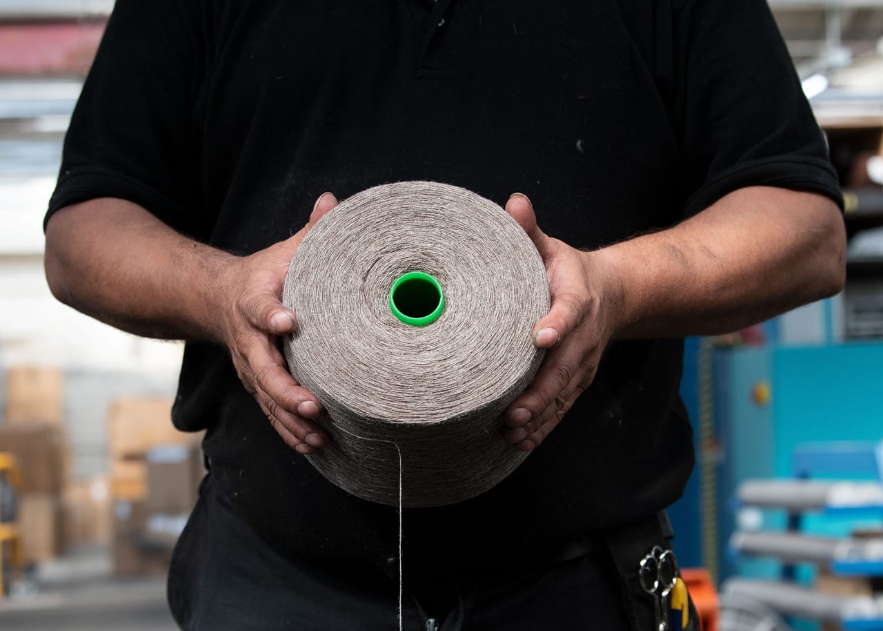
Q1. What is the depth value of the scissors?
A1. 120.7cm.

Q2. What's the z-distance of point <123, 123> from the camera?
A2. 123.7cm.

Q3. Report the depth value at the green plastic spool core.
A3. 109.0cm.

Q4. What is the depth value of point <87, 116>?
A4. 125.0cm.

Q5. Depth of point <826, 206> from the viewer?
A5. 118.8cm.

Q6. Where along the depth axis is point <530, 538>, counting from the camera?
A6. 115.7cm.

